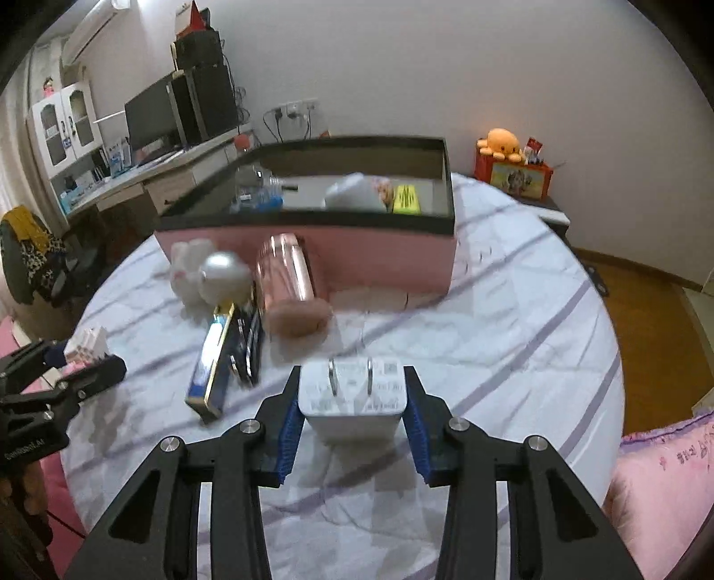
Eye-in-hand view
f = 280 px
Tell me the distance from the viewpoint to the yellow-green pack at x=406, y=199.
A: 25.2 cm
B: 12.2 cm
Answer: A
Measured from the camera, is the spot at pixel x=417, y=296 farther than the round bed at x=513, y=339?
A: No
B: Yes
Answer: B
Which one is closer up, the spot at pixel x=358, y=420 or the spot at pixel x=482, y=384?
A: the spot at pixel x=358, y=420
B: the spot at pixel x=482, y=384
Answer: A
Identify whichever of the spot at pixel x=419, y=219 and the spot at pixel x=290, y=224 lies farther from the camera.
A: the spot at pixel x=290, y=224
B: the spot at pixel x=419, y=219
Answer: A
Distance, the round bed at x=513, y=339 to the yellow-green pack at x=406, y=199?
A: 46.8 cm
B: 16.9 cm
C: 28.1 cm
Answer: B
